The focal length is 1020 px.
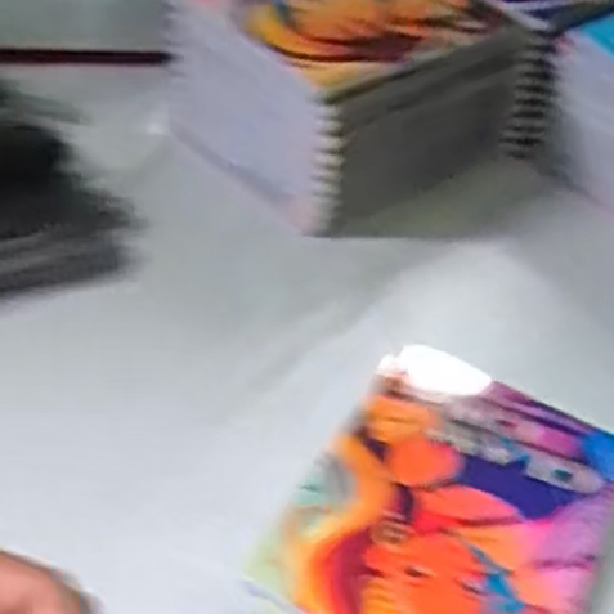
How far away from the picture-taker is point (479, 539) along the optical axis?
1.670 ft

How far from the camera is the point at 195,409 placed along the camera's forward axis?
565 mm

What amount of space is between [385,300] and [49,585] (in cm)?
38.5

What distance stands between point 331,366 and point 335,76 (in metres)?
0.181

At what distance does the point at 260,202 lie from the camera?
0.690 m

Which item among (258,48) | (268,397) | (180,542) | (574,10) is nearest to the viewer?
(180,542)

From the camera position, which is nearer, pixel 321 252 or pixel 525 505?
pixel 525 505

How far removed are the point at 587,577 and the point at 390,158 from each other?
12.07 inches

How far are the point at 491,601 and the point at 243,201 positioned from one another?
0.327m

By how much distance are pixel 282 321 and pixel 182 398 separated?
0.096 m

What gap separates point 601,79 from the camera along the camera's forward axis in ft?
2.380

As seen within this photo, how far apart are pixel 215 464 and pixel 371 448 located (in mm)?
82

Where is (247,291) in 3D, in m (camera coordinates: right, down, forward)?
(-0.037, -0.010, 0.655)

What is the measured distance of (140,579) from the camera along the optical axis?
48.3cm

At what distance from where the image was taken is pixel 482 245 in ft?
2.364

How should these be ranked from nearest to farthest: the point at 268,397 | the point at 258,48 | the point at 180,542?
the point at 180,542 → the point at 268,397 → the point at 258,48

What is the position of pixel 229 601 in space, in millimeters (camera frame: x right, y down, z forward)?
(-36, 137, 474)

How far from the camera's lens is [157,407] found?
1.850 ft

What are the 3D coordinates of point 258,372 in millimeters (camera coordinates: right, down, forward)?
(-28, 38, 592)

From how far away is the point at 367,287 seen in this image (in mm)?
658

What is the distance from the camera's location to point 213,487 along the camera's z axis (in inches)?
20.62

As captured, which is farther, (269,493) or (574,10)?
(574,10)
